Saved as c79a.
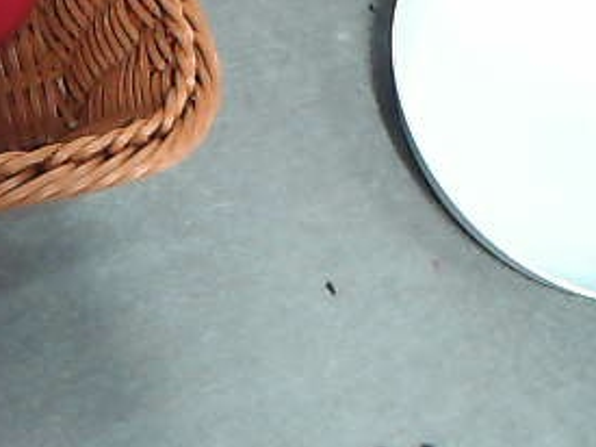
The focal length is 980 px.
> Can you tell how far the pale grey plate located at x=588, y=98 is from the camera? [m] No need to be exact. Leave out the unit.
0.41
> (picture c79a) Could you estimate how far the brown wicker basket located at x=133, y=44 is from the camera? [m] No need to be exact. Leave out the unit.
0.31
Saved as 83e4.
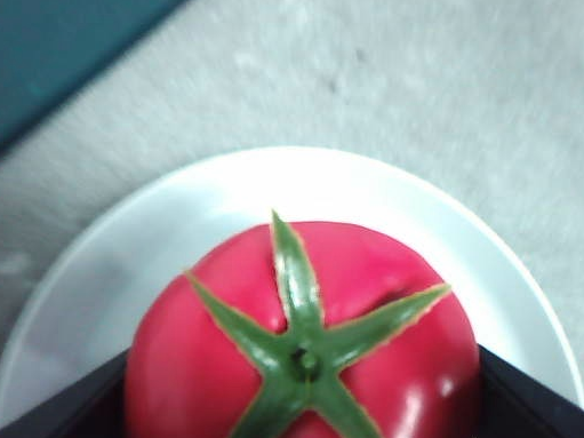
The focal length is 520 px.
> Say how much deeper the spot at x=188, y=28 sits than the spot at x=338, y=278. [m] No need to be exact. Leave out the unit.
0.13
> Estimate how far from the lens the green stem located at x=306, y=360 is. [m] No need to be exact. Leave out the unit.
0.10
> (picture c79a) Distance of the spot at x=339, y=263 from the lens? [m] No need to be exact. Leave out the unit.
0.36
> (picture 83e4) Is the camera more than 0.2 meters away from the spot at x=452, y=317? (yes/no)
no
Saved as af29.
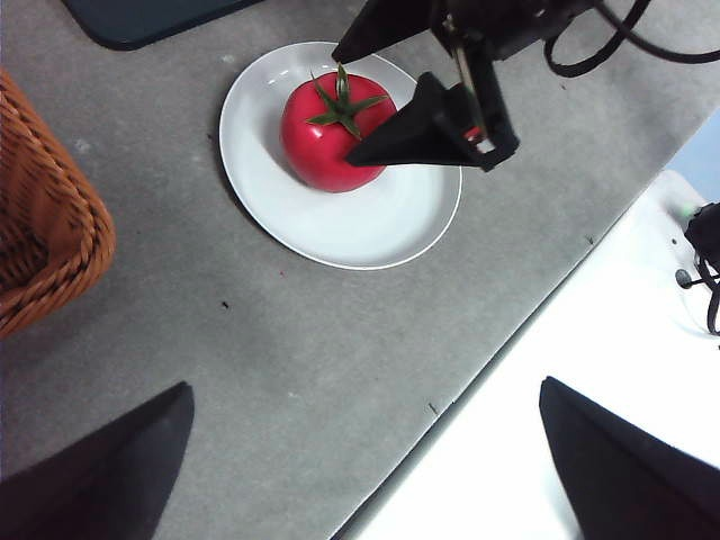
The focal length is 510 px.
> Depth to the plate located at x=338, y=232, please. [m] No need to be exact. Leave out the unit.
0.37
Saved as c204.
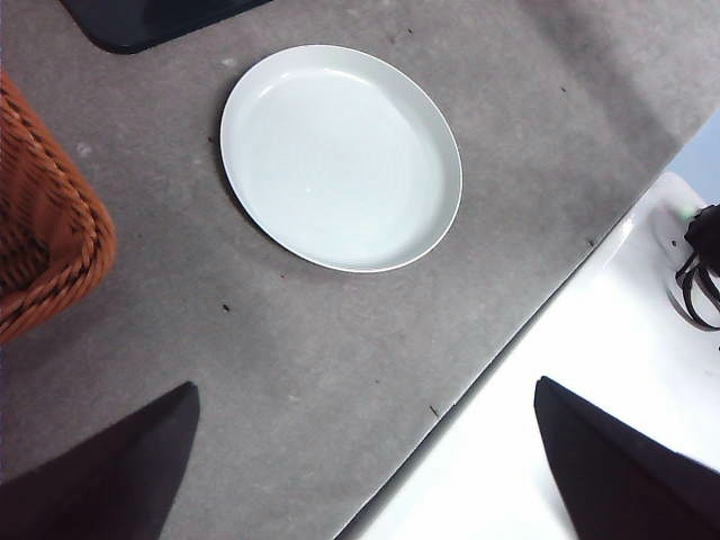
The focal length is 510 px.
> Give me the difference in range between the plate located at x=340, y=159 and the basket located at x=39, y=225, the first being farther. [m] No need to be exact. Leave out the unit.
0.11
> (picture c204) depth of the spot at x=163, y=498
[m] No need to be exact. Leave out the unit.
0.11
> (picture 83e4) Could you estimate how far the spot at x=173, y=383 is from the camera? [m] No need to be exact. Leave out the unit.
0.10
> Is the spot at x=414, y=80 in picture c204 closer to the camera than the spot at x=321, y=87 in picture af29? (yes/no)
no
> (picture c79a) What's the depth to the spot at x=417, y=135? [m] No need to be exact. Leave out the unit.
0.37
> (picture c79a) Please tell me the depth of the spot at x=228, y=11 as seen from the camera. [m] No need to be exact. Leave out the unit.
0.38
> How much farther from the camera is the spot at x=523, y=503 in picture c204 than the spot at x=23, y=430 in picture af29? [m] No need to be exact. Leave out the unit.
0.09
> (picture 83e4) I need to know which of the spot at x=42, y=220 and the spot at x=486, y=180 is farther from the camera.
spot at x=486, y=180
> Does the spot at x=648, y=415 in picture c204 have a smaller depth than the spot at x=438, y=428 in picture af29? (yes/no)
no
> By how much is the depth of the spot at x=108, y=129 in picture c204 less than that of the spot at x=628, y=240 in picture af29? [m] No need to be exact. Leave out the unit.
0.14
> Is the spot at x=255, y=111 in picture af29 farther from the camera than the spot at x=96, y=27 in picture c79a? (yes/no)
yes
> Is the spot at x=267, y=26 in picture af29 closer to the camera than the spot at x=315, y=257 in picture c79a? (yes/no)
no
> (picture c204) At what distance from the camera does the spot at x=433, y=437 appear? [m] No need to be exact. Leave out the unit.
0.35
